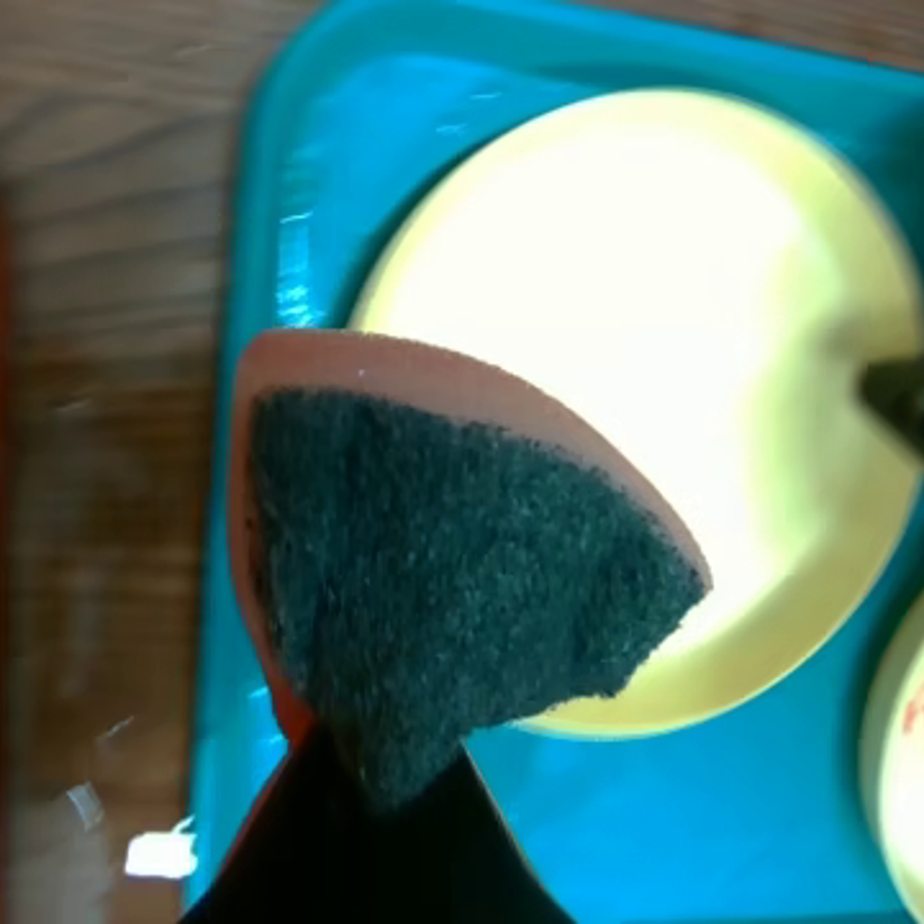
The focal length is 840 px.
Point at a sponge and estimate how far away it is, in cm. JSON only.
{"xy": [473, 586], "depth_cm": 7.9}
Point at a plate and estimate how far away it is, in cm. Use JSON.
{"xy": [650, 255], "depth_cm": 24.7}
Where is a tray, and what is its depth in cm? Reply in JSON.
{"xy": [691, 825], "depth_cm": 28.8}
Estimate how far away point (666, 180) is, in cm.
24.4
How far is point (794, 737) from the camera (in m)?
0.290
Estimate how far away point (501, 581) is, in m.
0.080
